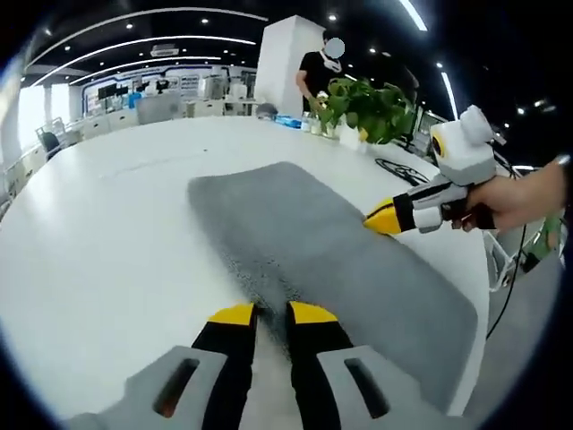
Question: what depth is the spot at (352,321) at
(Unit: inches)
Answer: Approximately 4.3 inches.

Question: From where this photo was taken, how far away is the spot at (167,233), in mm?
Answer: Approximately 171 millimeters.

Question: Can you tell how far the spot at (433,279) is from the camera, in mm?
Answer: Approximately 145 millimeters.

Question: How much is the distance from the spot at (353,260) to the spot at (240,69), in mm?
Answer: Approximately 6813 millimeters.

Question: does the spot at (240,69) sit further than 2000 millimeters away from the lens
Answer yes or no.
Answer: Yes.

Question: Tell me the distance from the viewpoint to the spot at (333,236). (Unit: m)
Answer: Approximately 0.180 meters.

